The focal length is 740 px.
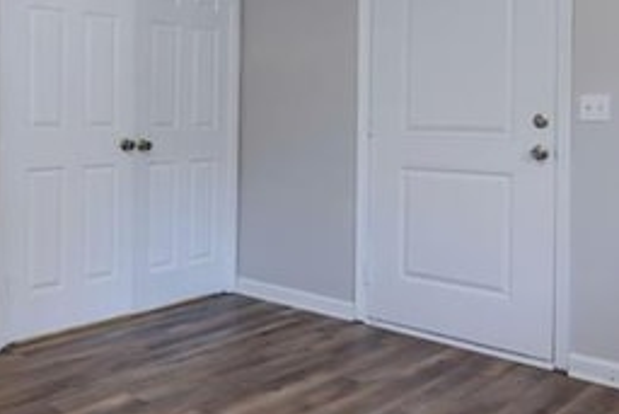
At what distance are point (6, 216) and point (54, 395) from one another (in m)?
0.90

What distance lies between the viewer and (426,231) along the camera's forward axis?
12.5 ft

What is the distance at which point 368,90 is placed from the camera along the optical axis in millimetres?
3908

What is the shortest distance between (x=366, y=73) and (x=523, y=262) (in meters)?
1.19

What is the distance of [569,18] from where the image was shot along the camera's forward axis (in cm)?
327

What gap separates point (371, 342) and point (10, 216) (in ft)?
5.96

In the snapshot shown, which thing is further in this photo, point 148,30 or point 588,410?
point 148,30

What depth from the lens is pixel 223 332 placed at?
3.75 meters

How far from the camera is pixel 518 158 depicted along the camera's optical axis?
3472 millimetres

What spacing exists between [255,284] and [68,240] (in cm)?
129

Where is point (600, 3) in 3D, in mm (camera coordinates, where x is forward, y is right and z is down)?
(3193, 1176, -853)

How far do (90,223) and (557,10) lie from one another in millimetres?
2399

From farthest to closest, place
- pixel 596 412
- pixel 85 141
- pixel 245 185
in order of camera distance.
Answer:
pixel 245 185, pixel 85 141, pixel 596 412

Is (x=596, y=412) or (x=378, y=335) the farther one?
(x=378, y=335)

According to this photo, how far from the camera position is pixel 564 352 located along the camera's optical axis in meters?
3.44

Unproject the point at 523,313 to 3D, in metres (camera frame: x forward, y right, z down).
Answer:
(3.54, 0.91, 0.45)

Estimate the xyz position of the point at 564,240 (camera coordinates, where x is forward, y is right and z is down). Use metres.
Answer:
(3.39, 1.05, 0.12)

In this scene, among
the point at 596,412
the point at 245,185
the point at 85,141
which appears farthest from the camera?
the point at 245,185

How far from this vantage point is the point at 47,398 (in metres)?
2.79

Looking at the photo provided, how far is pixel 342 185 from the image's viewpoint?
13.3 ft

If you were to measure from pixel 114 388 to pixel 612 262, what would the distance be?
208 centimetres

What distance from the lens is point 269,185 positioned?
438 centimetres
